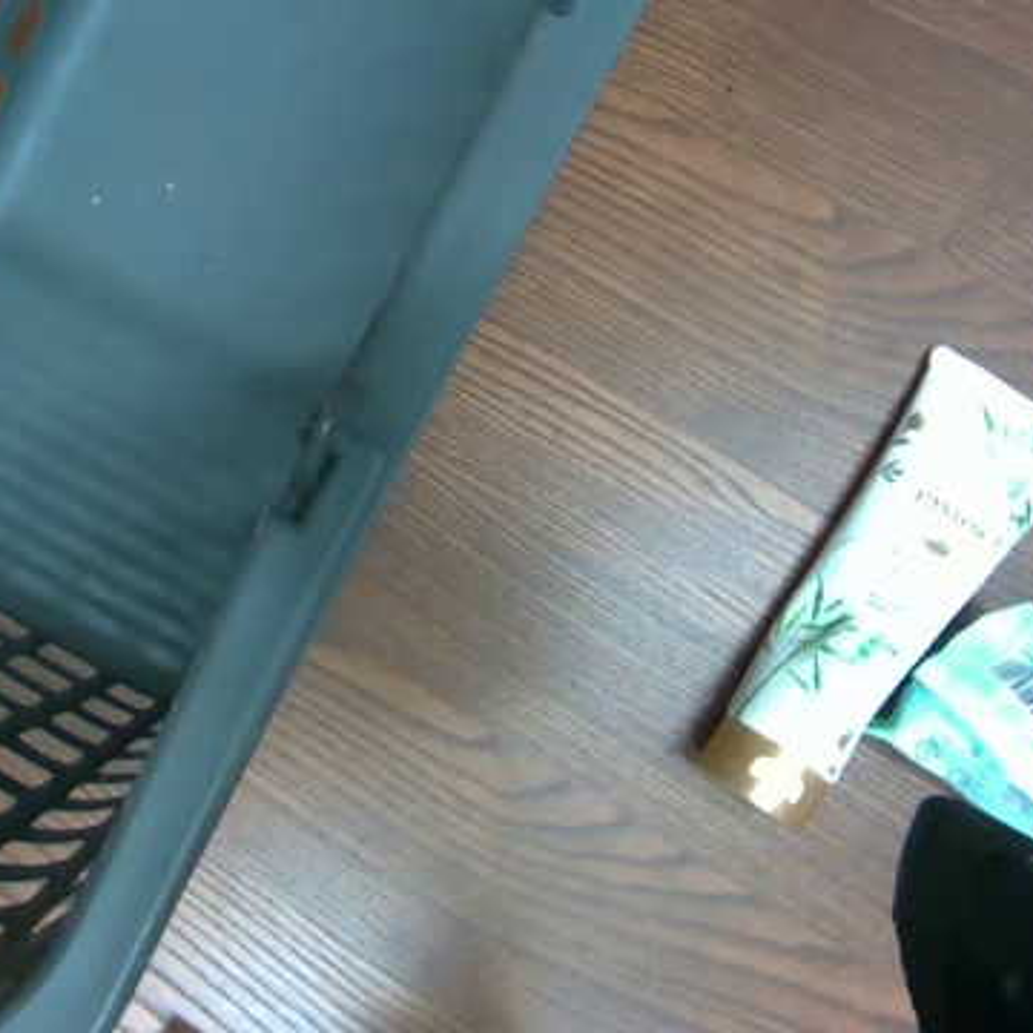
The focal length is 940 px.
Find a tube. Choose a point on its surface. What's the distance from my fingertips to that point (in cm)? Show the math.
Where the fingertips would meet: at (383, 849), depth ~ 9.5 cm
Tube: at (982, 457), depth ~ 39.0 cm
Ahead = object depth - fingertip depth = 39.0 - 9.5 = 29.5 cm
Right of the fingertips ~ 25.0 cm
Down from the fingertips ~ -6.0 cm
Distance = sqrt(ahead**2 + right**2 + down**2) = sqrt(29.5**2 + 25.0**2 + (-6.0)**2) = 39.1 cm
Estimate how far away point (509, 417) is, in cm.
43.3
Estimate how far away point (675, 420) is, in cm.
42.4
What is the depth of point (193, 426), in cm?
44.8
